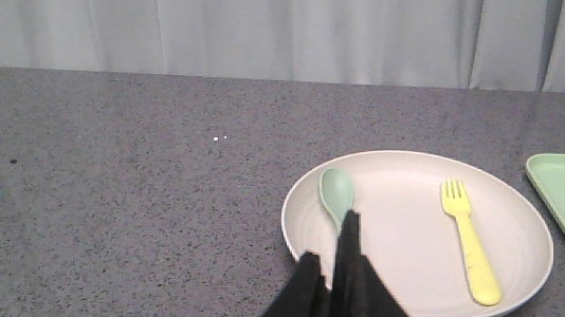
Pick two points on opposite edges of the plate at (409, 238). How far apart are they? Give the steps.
Physical size: about 22.0 cm
Opposite edges: (299, 180), (539, 287)
Size in pixels = sqrt((539 - 299)^2 + (287 - 180)^2) = 263 px
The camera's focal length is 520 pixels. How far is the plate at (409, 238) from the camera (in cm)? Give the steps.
Depth = focal length * physical size / size in pixels = 520 * 22.0 / 263 = 43.5 cm
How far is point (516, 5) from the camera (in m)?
0.698
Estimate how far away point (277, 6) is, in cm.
69.5
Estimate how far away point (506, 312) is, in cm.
36.6
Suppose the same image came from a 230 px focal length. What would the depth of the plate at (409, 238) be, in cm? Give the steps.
Depth = focal length * physical size / size in pixels = 230 * 22.0 / 263 = 19.2 cm
